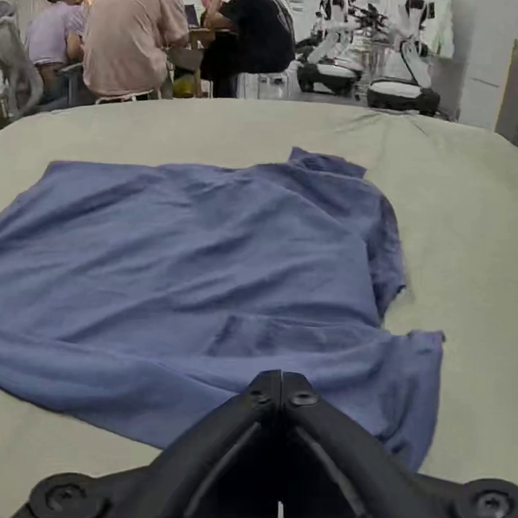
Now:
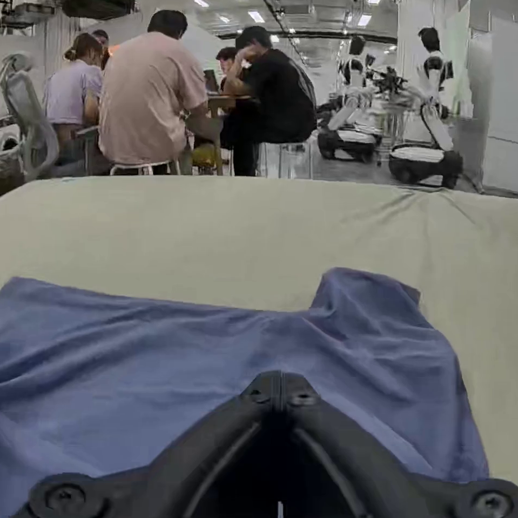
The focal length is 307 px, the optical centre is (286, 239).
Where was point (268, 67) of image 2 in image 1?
[248, 1]
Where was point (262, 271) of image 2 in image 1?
[243, 161]
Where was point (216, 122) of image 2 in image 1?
[196, 54]
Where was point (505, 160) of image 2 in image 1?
[480, 102]
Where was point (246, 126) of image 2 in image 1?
[225, 58]
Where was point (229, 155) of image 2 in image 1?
[208, 86]
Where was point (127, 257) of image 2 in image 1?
[128, 159]
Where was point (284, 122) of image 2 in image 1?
[262, 53]
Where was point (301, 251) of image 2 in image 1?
[276, 148]
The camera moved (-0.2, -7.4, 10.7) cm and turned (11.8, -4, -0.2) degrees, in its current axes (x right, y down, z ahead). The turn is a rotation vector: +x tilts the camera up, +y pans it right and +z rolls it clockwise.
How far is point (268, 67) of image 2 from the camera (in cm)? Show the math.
In image 1: (248, 1)
Lens distortion: too large to triangulate
Depth by eye ≈ 151.6 cm
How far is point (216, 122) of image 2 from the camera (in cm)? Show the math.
In image 1: (196, 54)
Lens distortion: too large to triangulate
Depth by eye ≈ 162.8 cm
